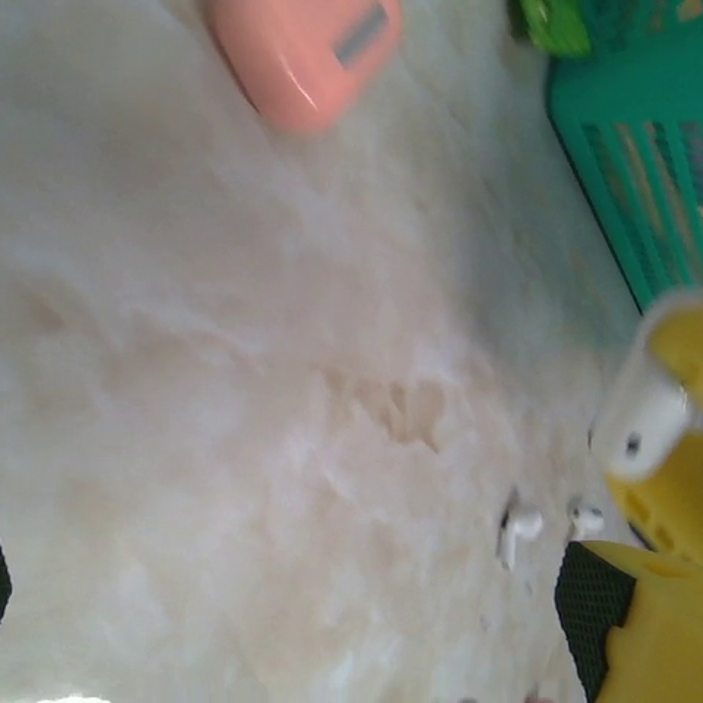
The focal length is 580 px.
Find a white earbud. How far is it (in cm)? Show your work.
Location: (523, 523)
Edge pixels: (498, 555), (534, 508)
Size in pixels = √((534 - 498)² + (555 - 508)²) = 59 px
Physical size ≈ 2.9 cm
Distance from the camera = focal length × physical size / size in pixels = 580 × 2.9 / 59 = 28.5 cm
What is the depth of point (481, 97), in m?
0.237
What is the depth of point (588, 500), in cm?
37.3
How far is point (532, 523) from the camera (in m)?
0.280
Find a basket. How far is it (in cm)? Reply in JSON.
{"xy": [653, 117], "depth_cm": 24.7}
